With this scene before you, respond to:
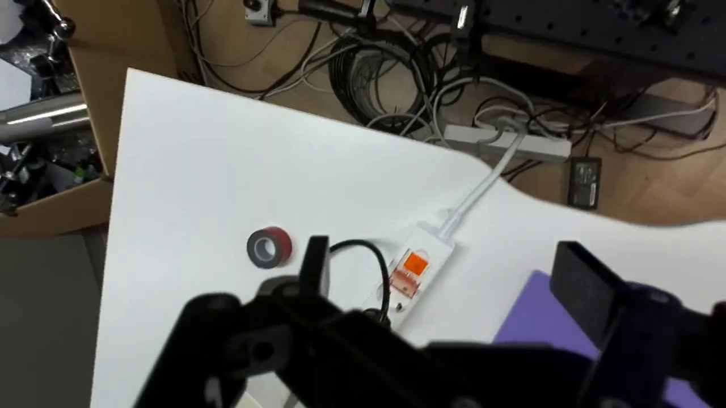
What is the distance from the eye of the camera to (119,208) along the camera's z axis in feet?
1.971

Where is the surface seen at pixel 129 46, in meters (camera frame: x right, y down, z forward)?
(-0.592, -0.401, 1.045)

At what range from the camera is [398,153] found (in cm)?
48.3

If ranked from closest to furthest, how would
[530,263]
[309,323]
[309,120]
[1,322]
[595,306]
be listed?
[309,323]
[595,306]
[530,263]
[309,120]
[1,322]

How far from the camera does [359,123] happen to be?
3.974 ft

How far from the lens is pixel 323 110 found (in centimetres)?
125.3

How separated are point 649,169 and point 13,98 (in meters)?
1.603

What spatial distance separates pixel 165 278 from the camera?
1.952 feet

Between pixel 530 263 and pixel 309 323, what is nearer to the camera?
pixel 309 323

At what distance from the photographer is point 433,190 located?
47.8cm

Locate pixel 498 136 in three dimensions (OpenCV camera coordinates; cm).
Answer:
(33.0, -17.3, 102.7)

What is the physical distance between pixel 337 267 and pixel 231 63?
103.1 centimetres

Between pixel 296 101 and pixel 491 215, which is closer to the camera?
pixel 491 215

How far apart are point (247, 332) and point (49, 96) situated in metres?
1.205

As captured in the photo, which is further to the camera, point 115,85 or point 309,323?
point 115,85

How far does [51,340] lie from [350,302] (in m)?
1.222

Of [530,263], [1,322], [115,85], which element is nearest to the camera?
[530,263]

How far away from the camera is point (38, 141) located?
1.080 m

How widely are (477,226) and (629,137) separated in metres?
0.815

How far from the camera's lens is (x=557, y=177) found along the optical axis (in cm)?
109.5

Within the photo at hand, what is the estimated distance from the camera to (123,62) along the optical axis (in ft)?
3.342

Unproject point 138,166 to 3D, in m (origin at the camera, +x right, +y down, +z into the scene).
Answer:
(-0.316, -0.055, 0.581)

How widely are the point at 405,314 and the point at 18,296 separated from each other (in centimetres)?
128.6
